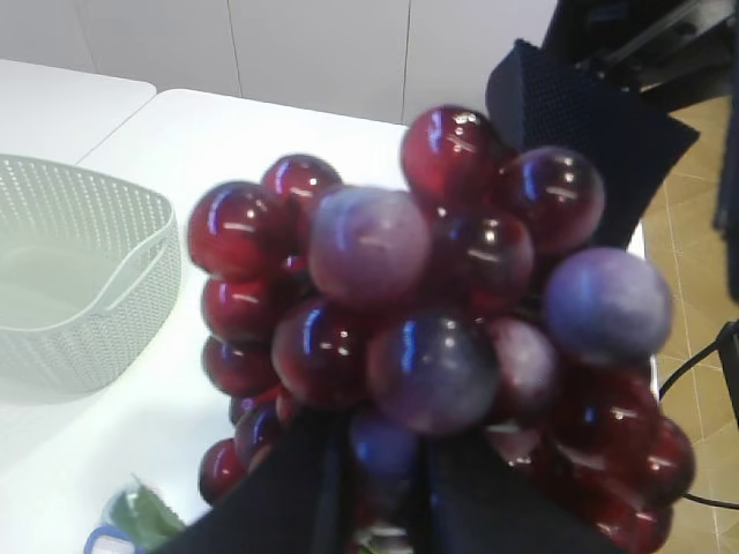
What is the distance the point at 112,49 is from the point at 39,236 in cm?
104.1

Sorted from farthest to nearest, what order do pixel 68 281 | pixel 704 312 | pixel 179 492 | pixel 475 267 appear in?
pixel 704 312, pixel 68 281, pixel 179 492, pixel 475 267

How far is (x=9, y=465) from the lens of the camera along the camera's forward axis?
377 mm

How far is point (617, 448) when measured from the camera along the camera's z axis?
9.5cm

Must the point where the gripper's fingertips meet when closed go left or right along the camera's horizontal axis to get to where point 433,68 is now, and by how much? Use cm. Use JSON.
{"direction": "right", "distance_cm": 13.0}

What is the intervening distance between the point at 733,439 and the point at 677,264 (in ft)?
1.980

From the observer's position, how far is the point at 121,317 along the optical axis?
1.282ft

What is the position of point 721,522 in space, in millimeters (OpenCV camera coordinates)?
(695, 524, 1131)

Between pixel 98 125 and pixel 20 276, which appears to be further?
pixel 98 125

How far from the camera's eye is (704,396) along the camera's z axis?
4.382ft

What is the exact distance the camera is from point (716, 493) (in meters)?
1.170

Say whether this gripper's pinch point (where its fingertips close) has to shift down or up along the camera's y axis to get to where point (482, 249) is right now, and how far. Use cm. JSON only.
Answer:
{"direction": "up", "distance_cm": 3.3}

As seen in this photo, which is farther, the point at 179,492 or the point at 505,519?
the point at 179,492

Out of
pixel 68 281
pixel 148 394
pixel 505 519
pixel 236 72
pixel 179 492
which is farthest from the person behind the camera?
pixel 236 72

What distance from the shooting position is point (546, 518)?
68mm

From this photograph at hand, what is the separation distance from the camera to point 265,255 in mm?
105

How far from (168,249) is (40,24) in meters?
1.120

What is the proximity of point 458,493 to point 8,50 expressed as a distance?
1.428 metres

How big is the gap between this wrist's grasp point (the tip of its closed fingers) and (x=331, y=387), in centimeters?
3.2

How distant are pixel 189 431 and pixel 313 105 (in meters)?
1.051

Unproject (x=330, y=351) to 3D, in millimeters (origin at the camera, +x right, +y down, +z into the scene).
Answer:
(-6, 15, 91)

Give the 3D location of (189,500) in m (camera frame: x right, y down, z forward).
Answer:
(-0.115, 0.155, 0.365)

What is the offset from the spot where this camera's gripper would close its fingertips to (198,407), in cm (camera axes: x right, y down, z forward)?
(-12.7, 7.7, 29.2)

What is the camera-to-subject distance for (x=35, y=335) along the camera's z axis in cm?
34.4

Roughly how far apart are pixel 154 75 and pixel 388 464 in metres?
1.494

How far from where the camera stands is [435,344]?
85mm

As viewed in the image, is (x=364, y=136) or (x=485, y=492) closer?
(x=485, y=492)
